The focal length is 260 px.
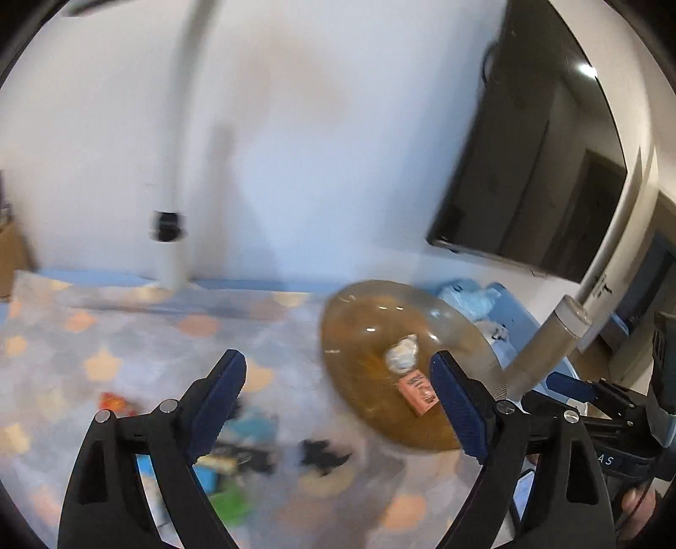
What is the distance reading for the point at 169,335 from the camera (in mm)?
259

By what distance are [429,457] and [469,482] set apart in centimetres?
7.2

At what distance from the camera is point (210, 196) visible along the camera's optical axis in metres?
0.31

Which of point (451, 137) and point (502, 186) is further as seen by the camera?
point (451, 137)

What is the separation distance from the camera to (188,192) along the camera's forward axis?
0.30 metres

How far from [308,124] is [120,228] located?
1.023 feet

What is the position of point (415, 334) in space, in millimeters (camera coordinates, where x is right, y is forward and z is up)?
(130, 402, -85)

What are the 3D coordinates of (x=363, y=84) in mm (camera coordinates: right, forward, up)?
(38, 273, 264)

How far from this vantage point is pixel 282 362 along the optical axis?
306 millimetres

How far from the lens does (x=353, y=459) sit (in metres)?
0.23

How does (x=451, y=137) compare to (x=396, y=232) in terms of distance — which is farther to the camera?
(x=396, y=232)

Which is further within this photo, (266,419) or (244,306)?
(244,306)

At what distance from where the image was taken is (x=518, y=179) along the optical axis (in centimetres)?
31.2

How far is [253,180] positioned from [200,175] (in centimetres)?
7.5

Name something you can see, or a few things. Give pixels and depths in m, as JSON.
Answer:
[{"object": "white lamp post", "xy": [169, 237], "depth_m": 0.250}, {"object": "case", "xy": [402, 355], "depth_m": 0.350}, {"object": "box", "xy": [418, 391], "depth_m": 0.301}]

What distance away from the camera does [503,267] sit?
24.19 inches

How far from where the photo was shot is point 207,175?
29.4cm

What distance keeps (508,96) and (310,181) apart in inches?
12.65
